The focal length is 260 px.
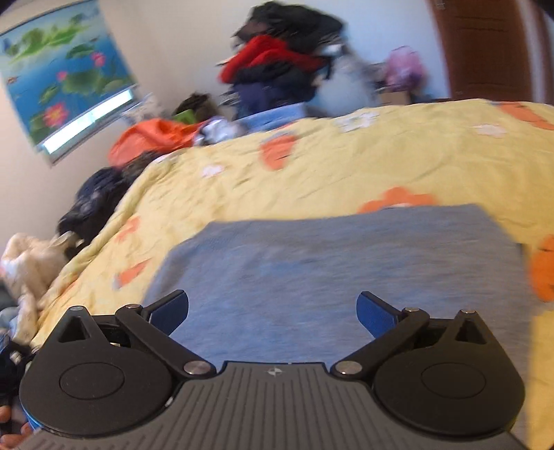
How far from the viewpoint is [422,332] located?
0.233 feet

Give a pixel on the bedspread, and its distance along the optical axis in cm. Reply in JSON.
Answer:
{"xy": [346, 165], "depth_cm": 39.8}

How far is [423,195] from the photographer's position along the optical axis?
28.2 cm

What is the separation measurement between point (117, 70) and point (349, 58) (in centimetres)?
208.8

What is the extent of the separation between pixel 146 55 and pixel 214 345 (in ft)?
9.674

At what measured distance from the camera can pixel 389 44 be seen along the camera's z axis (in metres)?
1.481

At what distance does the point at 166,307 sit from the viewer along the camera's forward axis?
0.101m

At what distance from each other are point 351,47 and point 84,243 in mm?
2183

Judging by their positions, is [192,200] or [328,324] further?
[192,200]

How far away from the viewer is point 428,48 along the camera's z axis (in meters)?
1.352

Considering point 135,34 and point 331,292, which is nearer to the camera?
point 331,292

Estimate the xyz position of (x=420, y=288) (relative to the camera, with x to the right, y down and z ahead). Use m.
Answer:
(0.127, 0.050, 0.196)

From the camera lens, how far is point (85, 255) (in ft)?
1.766

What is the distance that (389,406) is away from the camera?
0.041 metres

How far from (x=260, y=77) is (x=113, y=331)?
1612mm

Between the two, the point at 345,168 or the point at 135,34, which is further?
the point at 135,34

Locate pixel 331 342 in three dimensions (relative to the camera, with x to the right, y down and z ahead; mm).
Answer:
(46, 92, 195)

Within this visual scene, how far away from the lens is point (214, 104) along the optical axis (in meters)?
2.380
